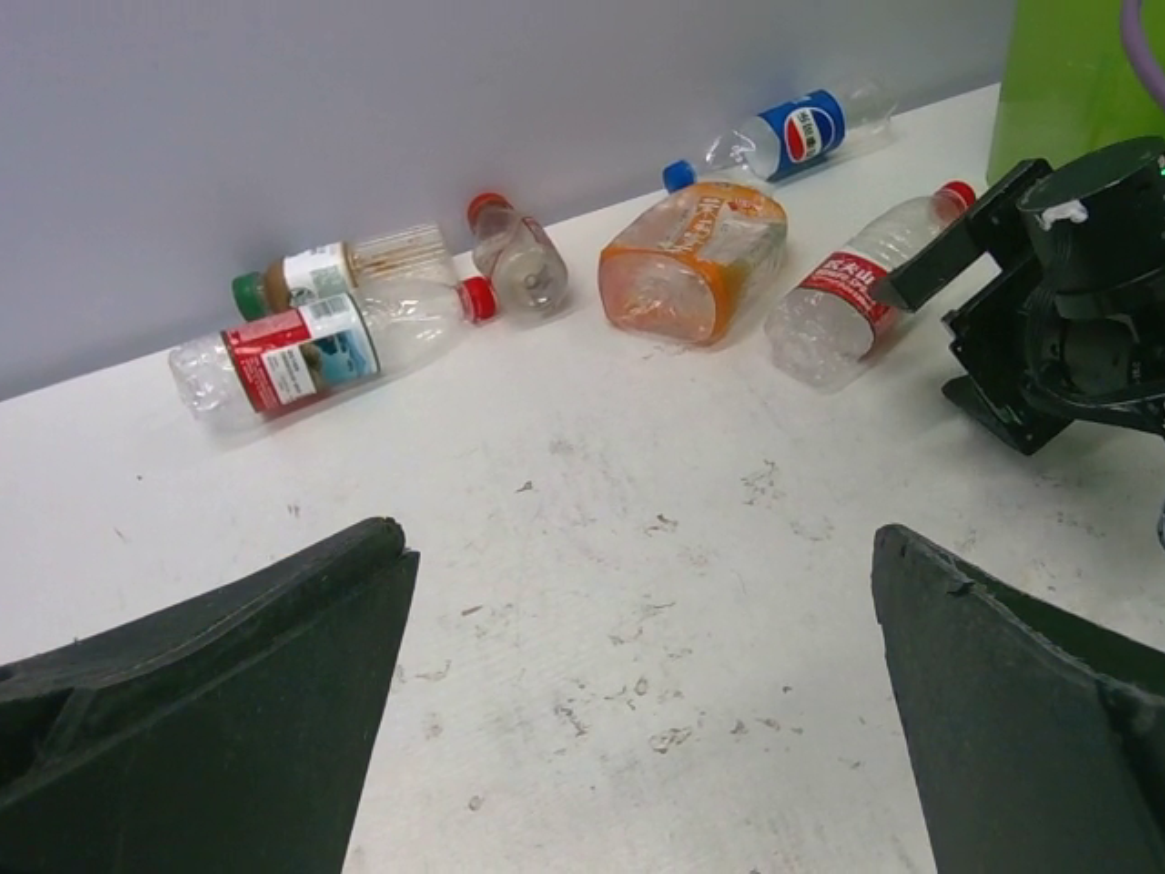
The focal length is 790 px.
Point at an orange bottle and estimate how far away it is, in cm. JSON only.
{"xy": [698, 250], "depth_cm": 57.5}
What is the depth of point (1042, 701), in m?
0.081
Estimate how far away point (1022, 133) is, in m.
0.611
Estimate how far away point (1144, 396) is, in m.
0.328
